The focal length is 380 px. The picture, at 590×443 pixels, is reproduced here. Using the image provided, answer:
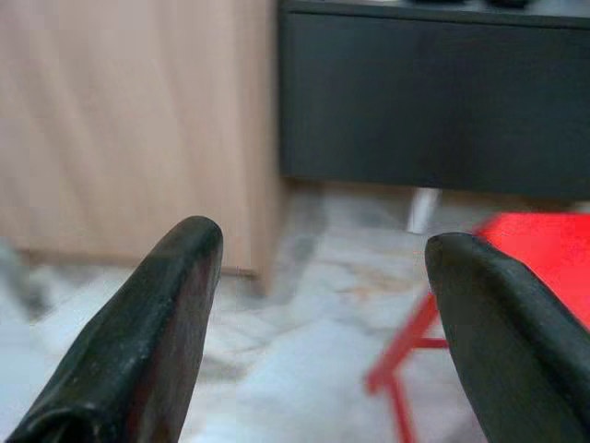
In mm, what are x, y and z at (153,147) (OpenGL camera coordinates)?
(-235, 118, -605)

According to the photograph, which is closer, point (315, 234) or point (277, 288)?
point (277, 288)

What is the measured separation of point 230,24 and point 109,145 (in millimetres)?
291

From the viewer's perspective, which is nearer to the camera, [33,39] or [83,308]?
[33,39]

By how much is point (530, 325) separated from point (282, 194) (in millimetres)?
878

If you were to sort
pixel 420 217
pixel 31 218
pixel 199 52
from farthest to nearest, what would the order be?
pixel 420 217, pixel 31 218, pixel 199 52

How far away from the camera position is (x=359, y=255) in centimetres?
95.3

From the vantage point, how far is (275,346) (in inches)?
29.82

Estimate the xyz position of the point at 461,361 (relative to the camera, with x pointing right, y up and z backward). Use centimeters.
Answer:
(3.7, -3.2, -8.6)

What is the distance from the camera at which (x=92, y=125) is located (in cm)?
58.8

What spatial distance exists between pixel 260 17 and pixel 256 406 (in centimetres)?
64.1

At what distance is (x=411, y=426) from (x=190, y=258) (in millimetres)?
571

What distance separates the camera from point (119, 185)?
665 millimetres

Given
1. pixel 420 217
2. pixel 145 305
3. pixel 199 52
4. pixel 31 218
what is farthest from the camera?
pixel 420 217

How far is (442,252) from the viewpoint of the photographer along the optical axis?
95 mm

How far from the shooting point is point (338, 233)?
3.315 ft

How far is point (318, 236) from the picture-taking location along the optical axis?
3.273 feet

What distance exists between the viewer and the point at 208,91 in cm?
53.4

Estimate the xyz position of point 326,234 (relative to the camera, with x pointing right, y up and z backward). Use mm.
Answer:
(74, -38, -1005)

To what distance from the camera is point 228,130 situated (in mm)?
572

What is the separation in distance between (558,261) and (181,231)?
0.378 metres

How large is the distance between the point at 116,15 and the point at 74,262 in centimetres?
62.9
